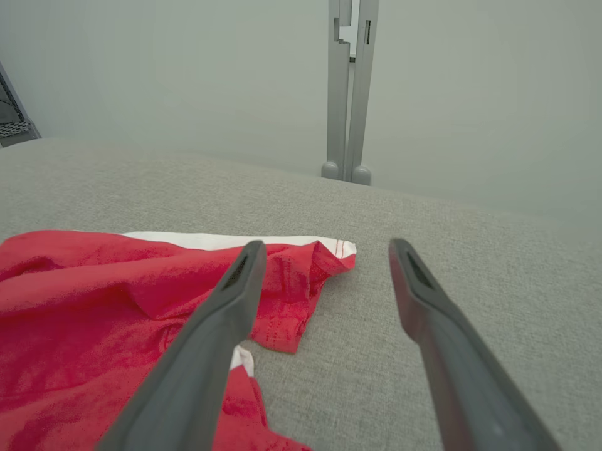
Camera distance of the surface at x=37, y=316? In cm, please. Approximately 16.2 cm.
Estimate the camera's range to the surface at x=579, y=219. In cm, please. Somewhere near 53.3 cm.
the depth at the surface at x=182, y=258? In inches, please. Looks like 7.2 in.
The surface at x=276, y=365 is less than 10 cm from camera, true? no
